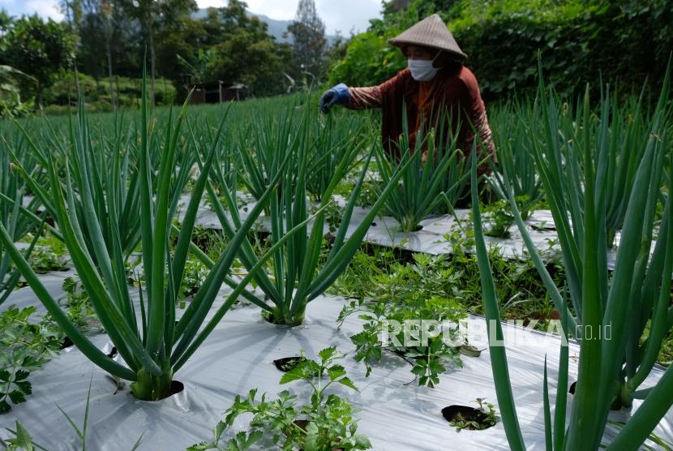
Which one's nearer, the woven bamboo hat @ (x=430, y=36) or the green onion plant @ (x=293, y=213)?
green onion plant

What's the camera's distance to the farmer @ (x=425, y=92)? In m, please. Just the number.
3.09

Give the depth of point (x=589, y=312) relative to the camera. In m, please. Just the number.
1.13

So how far away from us is point (x=436, y=384) in this picture? In m, please. Just the number.
1.51

Please report the distance between the lens and point (x=281, y=233). In m, please. Just the number.
1.72

Tell me the distance from the camera to point (x=516, y=280). In m, please. Just the number.
2.05

